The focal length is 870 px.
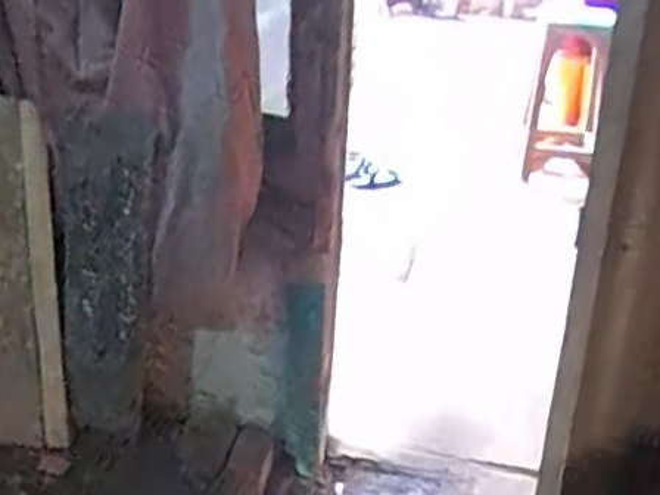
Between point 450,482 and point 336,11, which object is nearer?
point 336,11

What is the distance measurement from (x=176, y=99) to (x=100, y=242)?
0.338m

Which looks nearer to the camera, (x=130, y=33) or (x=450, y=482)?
(x=130, y=33)

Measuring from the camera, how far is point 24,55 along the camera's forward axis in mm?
1554

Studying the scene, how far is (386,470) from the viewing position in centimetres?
203.0

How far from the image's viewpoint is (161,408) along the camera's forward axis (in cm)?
187.9

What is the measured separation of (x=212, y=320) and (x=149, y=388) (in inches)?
7.78

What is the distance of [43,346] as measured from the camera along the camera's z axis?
5.814ft

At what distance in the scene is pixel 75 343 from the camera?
1.779 m

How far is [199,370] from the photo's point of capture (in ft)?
6.502

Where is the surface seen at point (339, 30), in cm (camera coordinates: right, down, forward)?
(1.6, -36.5, 145.5)

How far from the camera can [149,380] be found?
1867 mm

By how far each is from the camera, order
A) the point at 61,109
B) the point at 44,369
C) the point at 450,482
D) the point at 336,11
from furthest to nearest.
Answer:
the point at 450,482, the point at 44,369, the point at 61,109, the point at 336,11

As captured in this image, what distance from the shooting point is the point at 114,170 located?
162.1 centimetres

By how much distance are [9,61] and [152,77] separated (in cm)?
27.0

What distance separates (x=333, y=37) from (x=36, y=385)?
36.96 inches

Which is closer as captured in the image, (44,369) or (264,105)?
(264,105)

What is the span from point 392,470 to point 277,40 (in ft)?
3.420

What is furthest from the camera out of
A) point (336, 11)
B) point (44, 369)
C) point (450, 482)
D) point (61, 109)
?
point (450, 482)

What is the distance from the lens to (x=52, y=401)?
1.802 m

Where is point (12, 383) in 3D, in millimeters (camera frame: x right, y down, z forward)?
(-657, 282, 1806)

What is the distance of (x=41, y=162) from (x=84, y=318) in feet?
1.082

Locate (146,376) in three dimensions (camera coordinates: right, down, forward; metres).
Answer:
(-0.393, 0.276, 1.864)
